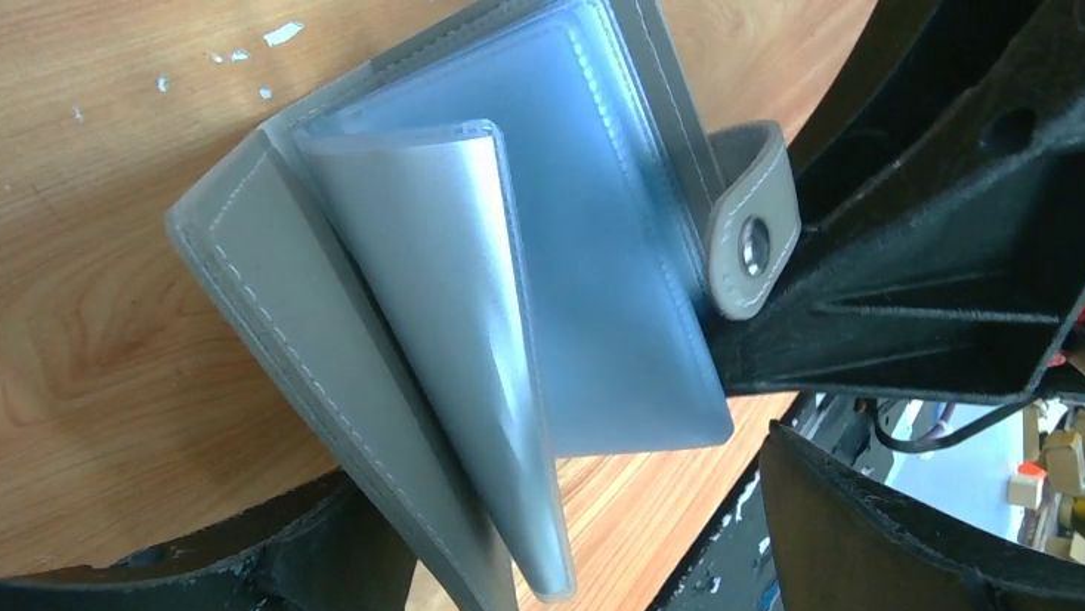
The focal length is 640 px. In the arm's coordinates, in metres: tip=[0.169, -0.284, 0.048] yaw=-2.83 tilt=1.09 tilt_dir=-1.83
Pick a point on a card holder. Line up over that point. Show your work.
Card holder: pixel (460, 243)
Where the gripper would land: (598, 436)
Offset right in the image ≈ -0.052 m
Offset up in the image ≈ 0.037 m
Image right, in the arm's axes = (cos(yaw), sin(yaw)) = (cos(-2.83), sin(-2.83)) = (-0.952, -0.307)
Image up, in the arm's axes = (-sin(yaw), cos(yaw)) = (0.307, -0.952)
Move = offset right × image right + offset up × image up = -0.052 × (-0.952, -0.307) + 0.037 × (0.307, -0.952) = (0.061, -0.019) m
Target = tip + move = (0.169, -0.284) + (0.061, -0.019) = (0.230, -0.303) m
Distance to move = √(0.061² + (-0.019)²) = 0.064 m
Lined up before the move (within 0.02 m)? 0.064 ≥ 0.02, so no
